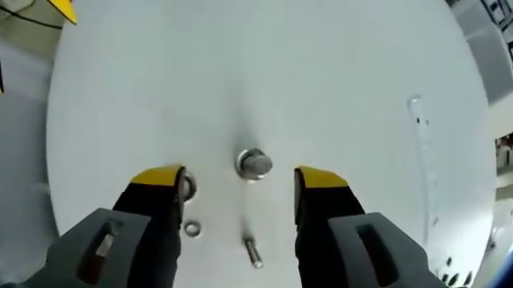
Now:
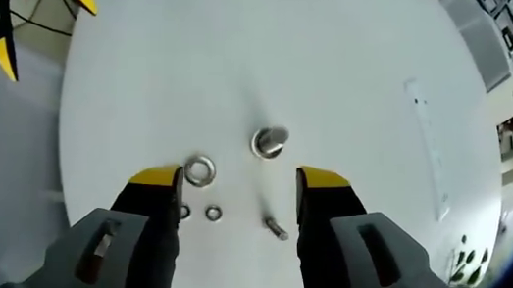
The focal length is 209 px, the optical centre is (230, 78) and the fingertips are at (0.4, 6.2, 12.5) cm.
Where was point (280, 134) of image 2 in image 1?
[264, 164]
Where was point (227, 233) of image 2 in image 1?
[207, 249]
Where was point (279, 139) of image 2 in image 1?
[263, 166]
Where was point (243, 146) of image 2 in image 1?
[228, 163]
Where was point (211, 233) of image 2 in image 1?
[191, 248]
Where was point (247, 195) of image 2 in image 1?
[229, 214]
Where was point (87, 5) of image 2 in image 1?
[67, 15]
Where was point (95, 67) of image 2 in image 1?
[83, 67]
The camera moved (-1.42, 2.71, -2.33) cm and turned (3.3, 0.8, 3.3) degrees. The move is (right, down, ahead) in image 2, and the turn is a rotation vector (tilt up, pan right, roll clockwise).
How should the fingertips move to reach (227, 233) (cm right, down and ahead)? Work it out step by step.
Same point in image 1: (207, 249)
Lens distortion: too large to triangulate
Estimated depth ≈ 18.4 cm
Right of the camera ≈ -0.4 cm
Down from the camera ≈ 17.2 cm
From the fingertips = (right, down, depth) − fingertips = (-0.4, 17.2, 18.4) − (0.4, 6.2, 12.5) = (-0.8, 11.0, 5.9) cm
Is that point where the fingertips would close? no
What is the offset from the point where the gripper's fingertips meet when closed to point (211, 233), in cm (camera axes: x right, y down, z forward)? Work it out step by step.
Same point in image 1: (191, 248)
Lens distortion: too large to triangulate
Estimated depth ≈ 18.3 cm
Right of the camera ≈ -2.1 cm
Down from the camera ≈ 17.1 cm
From the fingertips = (right, down, depth) − fingertips = (-2.1, 17.1, 18.3) − (0.4, 6.2, 12.5) = (-2.5, 10.9, 5.8) cm
Is that point where the fingertips would close? no
